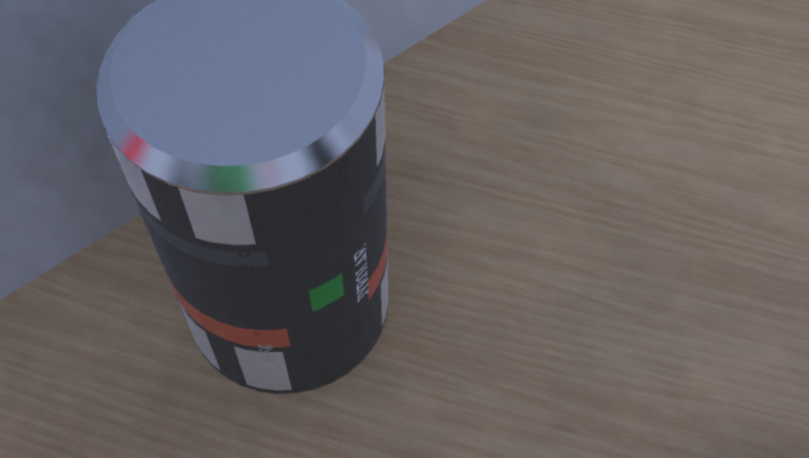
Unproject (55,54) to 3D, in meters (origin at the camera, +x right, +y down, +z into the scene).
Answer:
(-0.097, -0.049, 0.265)

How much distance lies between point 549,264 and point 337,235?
0.118m

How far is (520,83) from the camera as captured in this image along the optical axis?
0.372m

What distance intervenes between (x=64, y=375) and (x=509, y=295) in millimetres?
149

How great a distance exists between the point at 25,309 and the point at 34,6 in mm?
115

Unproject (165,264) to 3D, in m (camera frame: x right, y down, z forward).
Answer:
(-0.064, 0.010, 0.254)

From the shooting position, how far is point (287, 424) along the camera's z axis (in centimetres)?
29.8

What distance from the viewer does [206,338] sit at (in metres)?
0.280

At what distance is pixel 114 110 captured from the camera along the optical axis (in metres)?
0.210

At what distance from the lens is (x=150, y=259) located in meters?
0.329

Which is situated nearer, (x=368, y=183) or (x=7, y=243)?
(x=368, y=183)

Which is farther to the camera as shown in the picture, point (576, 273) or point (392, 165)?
point (392, 165)

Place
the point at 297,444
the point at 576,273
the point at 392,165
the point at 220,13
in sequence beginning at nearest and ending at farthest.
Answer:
1. the point at 220,13
2. the point at 297,444
3. the point at 576,273
4. the point at 392,165

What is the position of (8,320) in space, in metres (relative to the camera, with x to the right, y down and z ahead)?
(-0.132, 0.030, 0.317)

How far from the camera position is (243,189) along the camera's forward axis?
20.2 cm

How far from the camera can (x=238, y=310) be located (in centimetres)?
25.1

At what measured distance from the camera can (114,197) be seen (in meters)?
0.324

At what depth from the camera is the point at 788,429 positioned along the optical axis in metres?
0.298

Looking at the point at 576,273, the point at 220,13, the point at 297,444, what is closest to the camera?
the point at 220,13

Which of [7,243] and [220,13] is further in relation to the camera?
[7,243]

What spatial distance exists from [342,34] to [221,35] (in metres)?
0.028

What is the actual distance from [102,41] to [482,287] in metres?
0.145

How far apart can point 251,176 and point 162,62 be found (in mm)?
38
